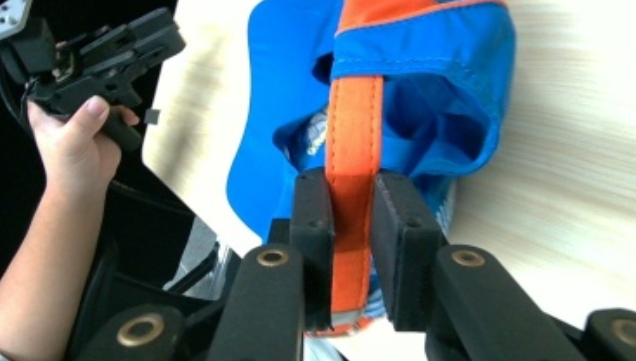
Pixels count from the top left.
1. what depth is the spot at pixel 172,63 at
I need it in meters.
0.481 m
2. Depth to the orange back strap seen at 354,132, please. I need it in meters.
0.116 m
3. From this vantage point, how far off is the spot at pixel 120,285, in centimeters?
46.8 cm
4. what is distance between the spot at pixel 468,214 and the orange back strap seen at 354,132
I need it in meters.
0.095 m
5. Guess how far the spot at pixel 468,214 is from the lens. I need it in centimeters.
18.1 cm
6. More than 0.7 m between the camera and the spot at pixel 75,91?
No
